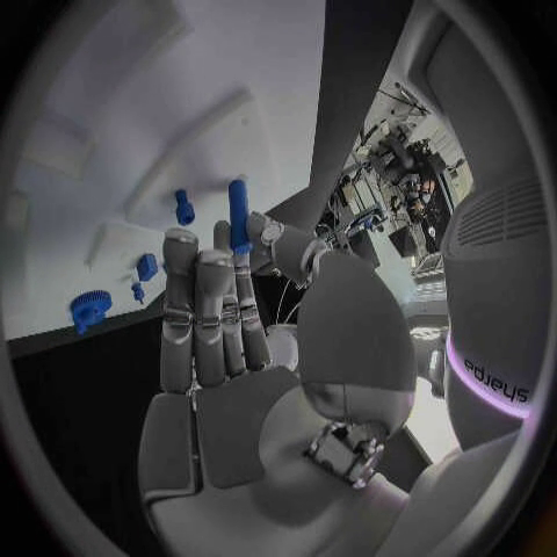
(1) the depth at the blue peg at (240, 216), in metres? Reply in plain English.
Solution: About 0.118 m.
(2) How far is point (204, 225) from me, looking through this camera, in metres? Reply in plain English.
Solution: The depth is 0.163 m.
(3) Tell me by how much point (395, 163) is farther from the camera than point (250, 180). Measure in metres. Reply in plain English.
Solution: Point (395, 163) sits 1.407 m further back.
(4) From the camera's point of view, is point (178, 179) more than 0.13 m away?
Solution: no
